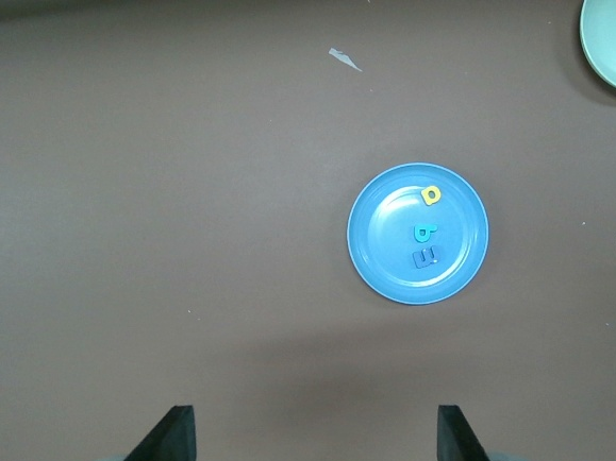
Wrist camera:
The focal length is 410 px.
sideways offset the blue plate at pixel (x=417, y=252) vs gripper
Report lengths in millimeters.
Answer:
115 to the right
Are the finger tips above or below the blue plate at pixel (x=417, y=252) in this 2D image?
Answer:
below
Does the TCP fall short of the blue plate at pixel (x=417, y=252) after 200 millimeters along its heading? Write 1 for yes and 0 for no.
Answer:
1
